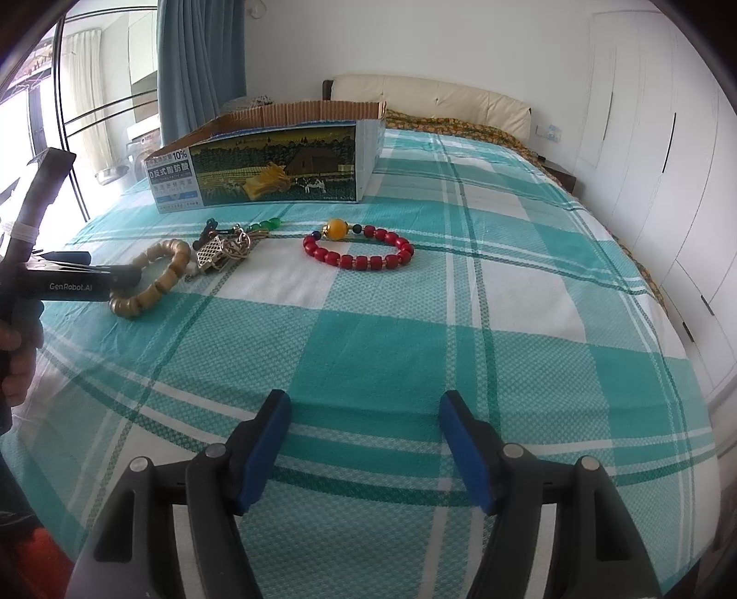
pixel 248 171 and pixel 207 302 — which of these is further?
pixel 248 171

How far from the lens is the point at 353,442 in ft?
0.360

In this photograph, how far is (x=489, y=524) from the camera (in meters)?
0.082

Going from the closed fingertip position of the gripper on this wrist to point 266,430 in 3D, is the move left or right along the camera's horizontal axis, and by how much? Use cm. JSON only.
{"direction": "left", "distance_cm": 3.3}

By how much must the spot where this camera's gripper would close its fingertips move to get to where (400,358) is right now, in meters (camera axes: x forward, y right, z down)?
(0.010, 0.018, -0.017)

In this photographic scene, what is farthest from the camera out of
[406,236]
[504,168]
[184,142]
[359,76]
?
[359,76]

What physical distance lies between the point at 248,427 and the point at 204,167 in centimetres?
28.5

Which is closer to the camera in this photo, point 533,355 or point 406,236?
point 533,355

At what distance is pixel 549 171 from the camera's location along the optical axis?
1718 millimetres

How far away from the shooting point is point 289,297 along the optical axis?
169mm

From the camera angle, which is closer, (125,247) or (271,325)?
(271,325)

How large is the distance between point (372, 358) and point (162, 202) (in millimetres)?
336

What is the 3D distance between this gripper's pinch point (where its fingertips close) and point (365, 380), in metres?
0.008

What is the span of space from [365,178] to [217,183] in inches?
6.33

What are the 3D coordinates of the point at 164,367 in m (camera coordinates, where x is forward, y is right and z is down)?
(0.129, -0.112, 0.028)

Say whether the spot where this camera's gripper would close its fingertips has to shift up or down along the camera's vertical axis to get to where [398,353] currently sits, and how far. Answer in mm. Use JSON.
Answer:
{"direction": "up", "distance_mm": 19}

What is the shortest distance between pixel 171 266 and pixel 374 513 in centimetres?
19.1

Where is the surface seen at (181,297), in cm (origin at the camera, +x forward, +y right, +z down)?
(17.0, -12.9, -1.5)

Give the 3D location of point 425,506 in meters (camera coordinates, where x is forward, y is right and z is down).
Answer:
(0.090, 0.024, 0.072)

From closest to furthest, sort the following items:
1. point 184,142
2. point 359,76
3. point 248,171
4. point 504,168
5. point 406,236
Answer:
point 406,236
point 248,171
point 184,142
point 504,168
point 359,76

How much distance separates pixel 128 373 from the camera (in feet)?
0.410

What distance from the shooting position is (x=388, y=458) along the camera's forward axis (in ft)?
0.344

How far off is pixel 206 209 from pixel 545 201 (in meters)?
0.434

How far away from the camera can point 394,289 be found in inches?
6.90

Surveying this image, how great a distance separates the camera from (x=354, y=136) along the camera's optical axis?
0.215 metres

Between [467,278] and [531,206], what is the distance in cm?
20.8

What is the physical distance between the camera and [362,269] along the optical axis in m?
0.188
